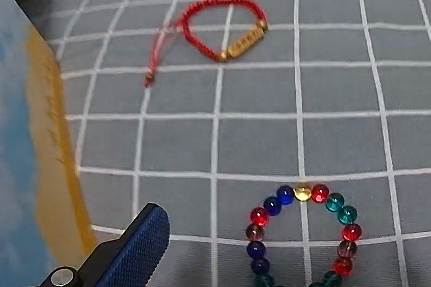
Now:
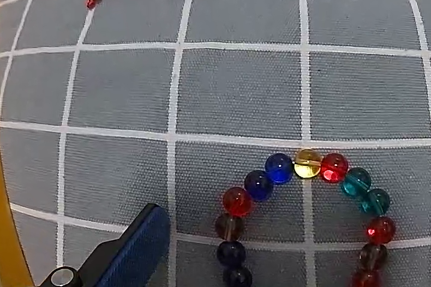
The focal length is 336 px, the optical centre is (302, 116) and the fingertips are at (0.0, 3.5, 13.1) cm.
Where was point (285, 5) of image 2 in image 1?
[286, 85]
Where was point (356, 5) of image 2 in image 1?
[335, 81]
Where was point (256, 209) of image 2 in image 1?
[271, 221]
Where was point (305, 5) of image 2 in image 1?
[299, 84]
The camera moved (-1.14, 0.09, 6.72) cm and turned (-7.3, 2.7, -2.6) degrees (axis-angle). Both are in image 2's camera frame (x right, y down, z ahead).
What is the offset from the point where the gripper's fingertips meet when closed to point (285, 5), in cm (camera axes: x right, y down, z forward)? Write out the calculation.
In image 1: (286, 85)
Lens distortion: too large to triangulate
Depth by eye ≈ 13.7 cm
Right of the camera ≈ -0.7 cm
Down from the camera ≈ -4.7 cm
From the fingertips = (right, down, depth) - fingertips = (-0.7, -4.7, 13.7) - (0.0, 3.5, 13.1) = (-0.7, -8.2, 0.6) cm
Would the fingertips close on that exact spot? no
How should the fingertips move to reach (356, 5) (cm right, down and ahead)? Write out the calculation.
In image 1: (335, 81)
Lens distortion: too large to triangulate
Depth by eye ≈ 13.9 cm
Right of the camera ≈ 2.3 cm
Down from the camera ≈ -4.8 cm
From the fingertips = (right, down, depth) - fingertips = (2.3, -4.8, 13.9) - (0.0, 3.5, 13.1) = (2.3, -8.3, 0.8) cm
Would the fingertips close on that exact spot? no
